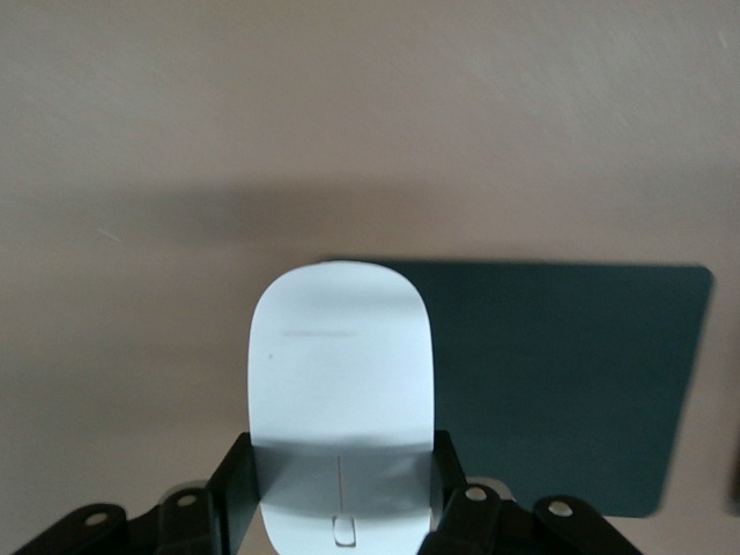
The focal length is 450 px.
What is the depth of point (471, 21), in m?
0.203
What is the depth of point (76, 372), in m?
0.279
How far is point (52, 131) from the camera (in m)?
0.232
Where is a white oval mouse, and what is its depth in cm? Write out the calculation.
Position in the image: (340, 384)
Edges: (249, 408), (433, 408)
Apparent size = 433 - 249 = 184 px
Real size: about 6.1 cm
Distance = focal length * real size / apparent size = 450 * 6.1 / 184 = 14.9 cm
